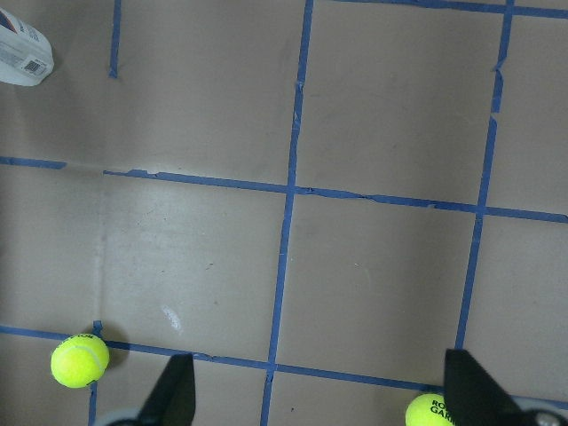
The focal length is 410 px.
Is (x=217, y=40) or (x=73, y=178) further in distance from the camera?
(x=73, y=178)

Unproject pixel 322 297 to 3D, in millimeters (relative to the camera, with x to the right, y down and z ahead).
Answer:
(43, 114, 535)

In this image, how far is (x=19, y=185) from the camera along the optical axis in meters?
0.554

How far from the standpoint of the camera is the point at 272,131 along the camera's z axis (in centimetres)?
51.9

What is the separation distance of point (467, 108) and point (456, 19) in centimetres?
10.6

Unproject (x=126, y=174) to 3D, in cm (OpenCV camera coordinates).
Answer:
(-21.4, -4.7, 54.0)

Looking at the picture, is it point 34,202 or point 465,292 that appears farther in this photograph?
point 34,202

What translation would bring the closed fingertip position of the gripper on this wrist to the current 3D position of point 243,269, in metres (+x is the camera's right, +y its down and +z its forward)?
(-0.071, 0.018, 0.380)

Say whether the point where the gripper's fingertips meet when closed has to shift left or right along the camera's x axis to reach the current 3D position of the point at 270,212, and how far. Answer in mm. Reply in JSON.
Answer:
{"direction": "left", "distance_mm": 35}

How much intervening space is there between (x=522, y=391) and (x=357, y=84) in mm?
446

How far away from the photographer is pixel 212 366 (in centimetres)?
55.6

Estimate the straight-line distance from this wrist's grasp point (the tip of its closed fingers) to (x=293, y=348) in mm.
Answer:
405

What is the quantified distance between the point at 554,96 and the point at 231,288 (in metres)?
0.465

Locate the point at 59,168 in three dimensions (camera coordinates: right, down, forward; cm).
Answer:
(-30.7, -5.6, 54.7)

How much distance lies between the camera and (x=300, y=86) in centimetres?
51.1

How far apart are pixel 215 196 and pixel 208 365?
0.754 feet

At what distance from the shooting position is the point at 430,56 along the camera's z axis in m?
0.495

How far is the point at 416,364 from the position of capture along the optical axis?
21.02 inches

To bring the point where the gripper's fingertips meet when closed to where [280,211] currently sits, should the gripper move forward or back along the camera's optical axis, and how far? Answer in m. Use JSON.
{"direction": "forward", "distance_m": 0.369}

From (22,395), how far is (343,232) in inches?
20.24

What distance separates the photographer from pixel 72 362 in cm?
50.5

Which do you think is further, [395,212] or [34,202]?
[34,202]

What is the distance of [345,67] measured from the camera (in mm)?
504

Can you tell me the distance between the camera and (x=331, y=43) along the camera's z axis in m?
0.502

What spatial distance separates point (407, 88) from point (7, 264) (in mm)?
584
